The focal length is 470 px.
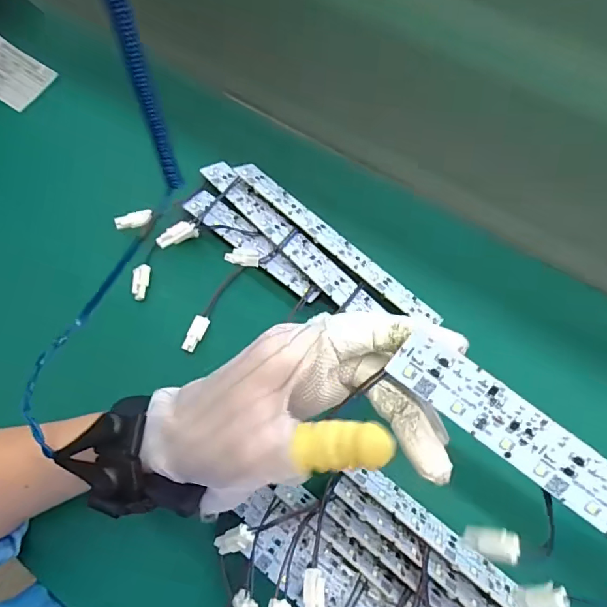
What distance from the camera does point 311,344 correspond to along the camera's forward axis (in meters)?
0.200

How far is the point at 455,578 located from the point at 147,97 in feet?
1.016

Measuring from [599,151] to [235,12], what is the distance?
1.257 feet

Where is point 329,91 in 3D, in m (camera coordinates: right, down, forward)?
(0.028, -0.226, 0.509)

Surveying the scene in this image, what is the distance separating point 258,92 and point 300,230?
0.622 ft

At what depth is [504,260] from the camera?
1.164ft

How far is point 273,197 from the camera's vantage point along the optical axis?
1.194ft

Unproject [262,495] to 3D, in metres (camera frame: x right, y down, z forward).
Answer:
(-0.026, 0.120, 0.295)

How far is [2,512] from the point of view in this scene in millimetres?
284

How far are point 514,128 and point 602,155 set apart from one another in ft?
0.297

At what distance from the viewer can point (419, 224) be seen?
1.195 feet

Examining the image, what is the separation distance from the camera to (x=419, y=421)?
0.206 meters

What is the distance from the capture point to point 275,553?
277mm

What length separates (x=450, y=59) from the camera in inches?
20.60

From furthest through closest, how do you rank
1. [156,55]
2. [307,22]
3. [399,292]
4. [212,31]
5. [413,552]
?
[307,22] > [212,31] > [156,55] > [399,292] > [413,552]

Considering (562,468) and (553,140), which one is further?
(553,140)

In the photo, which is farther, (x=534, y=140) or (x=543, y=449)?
(x=534, y=140)

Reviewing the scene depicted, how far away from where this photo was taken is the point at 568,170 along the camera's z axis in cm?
49.9

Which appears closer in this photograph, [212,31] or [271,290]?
[271,290]

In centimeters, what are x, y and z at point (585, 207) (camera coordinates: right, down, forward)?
(29.0, -9.8, 49.2)

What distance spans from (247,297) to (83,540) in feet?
0.628

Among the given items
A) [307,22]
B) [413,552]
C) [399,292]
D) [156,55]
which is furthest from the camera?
[307,22]

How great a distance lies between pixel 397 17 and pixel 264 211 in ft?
1.008
